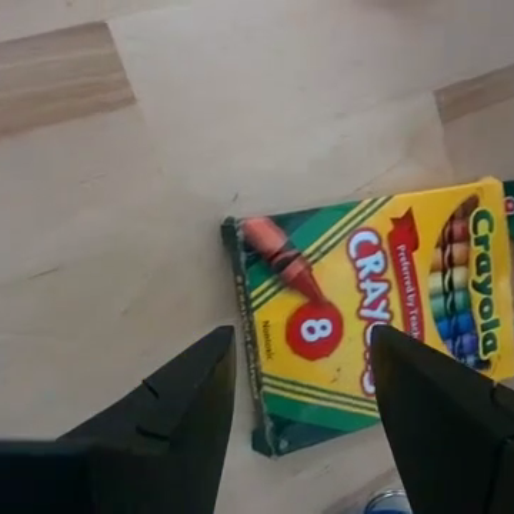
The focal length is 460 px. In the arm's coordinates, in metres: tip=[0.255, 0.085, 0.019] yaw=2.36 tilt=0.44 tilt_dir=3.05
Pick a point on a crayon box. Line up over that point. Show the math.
Crayon box: at (409, 261)
Going straight down, the gripper lands at: (276, 324)
Gap right in the image ≈ 0.045 m
Gap up in the image ≈ 0.016 m
Image right, in the arm's axes = (cos(yaw), sin(yaw)) = (cos(2.36), sin(2.36)) = (-0.710, 0.704)
Image up, in the arm's axes = (-sin(yaw), cos(yaw)) = (-0.704, -0.710)
Move = gap right · image right + gap up · image up = 0.045 · (-0.710, 0.704) + 0.016 · (-0.704, -0.710) = (-0.043, 0.020) m
New position = tip + move = (0.255, 0.085) + (-0.043, 0.020) = (0.212, 0.105) m
Length of the move = √((-0.043)² + 0.020²) = 0.047 m
Already lined up (within 0.02 m)? 0.047 ≥ 0.02, so no
